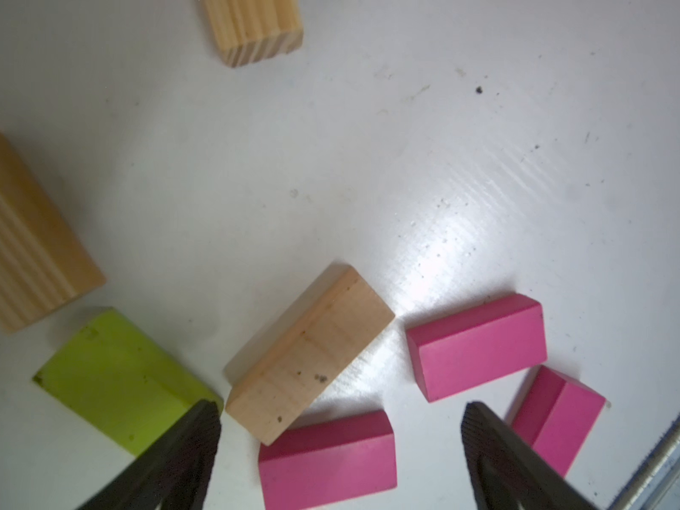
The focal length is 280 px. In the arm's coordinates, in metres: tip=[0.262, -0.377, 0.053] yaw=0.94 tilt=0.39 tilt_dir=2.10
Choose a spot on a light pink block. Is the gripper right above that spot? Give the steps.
Light pink block: pixel (328, 463)
Where the gripper would land: (334, 380)
Error right in the picture: about -0.003 m
Error up in the picture: about -0.035 m
Picture right, in the arm's axes = (cos(yaw), sin(yaw)) = (cos(0.94), sin(0.94)) = (0.590, 0.808)
Picture up, in the arm's axes = (-sin(yaw), cos(yaw)) = (-0.808, 0.590)
Move = error right * picture right + error up * picture up = -0.003 * (0.590, 0.808) + (-0.035) * (-0.808, 0.590) = (0.027, -0.023) m
Goal = tip + move = (0.262, -0.377) + (0.027, -0.023) = (0.289, -0.400) m
Distance to move = sqrt(0.027^2 + (-0.023)^2) = 0.035 m
Lined up (within 0.02 m)? 0.035 >= 0.02, so no
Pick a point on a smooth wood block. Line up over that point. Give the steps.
Smooth wood block: pixel (8, 245)
Where the gripper would land: (334, 380)
Error right in the picture: about -0.106 m
Error up in the picture: about 0.054 m
Picture right, in the arm's axes = (cos(yaw), sin(yaw)) = (cos(0.94), sin(0.94)) = (0.590, 0.808)
Picture up, in the arm's axes = (-sin(yaw), cos(yaw)) = (-0.808, 0.590)
Move = error right * picture right + error up * picture up = -0.106 * (0.590, 0.808) + 0.054 * (-0.808, 0.590) = (-0.106, -0.054) m
Goal = tip + move = (0.262, -0.377) + (-0.106, -0.054) = (0.156, -0.431) m
Distance to move = sqrt((-0.106)^2 + (-0.054)^2) = 0.119 m
Lined up to begin with (within 0.02 m)? 0.119 >= 0.02, so no
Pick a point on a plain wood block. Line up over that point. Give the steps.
Plain wood block: pixel (345, 319)
Where the gripper would land: (334, 380)
Error right in the picture: about 0.004 m
Error up in the picture: about 0.024 m
Picture right, in the arm's axes = (cos(yaw), sin(yaw)) = (cos(0.94), sin(0.94)) = (0.590, 0.808)
Picture up, in the arm's axes = (-sin(yaw), cos(yaw)) = (-0.808, 0.590)
Move = error right * picture right + error up * picture up = 0.004 * (0.590, 0.808) + 0.024 * (-0.808, 0.590) = (-0.017, 0.017) m
Goal = tip + move = (0.262, -0.377) + (-0.017, 0.017) = (0.245, -0.360) m
Distance to move = sqrt((-0.017)^2 + 0.017^2) = 0.024 m
Lined up to begin with (within 0.02 m)? 0.024 >= 0.02, so no
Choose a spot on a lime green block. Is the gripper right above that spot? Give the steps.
Lime green block: pixel (110, 374)
Where the gripper would land: (334, 380)
Error right in the picture: about -0.083 m
Error up in the picture: about 0.009 m
Picture right, in the arm's axes = (cos(yaw), sin(yaw)) = (cos(0.94), sin(0.94)) = (0.590, 0.808)
Picture up, in the arm's axes = (-sin(yaw), cos(yaw)) = (-0.808, 0.590)
Move = error right * picture right + error up * picture up = -0.083 * (0.590, 0.808) + 0.009 * (-0.808, 0.590) = (-0.056, -0.062) m
Goal = tip + move = (0.262, -0.377) + (-0.056, -0.062) = (0.206, -0.439) m
Distance to move = sqrt((-0.056)^2 + (-0.062)^2) = 0.084 m
Lined up (within 0.02 m)? 0.084 >= 0.02, so no
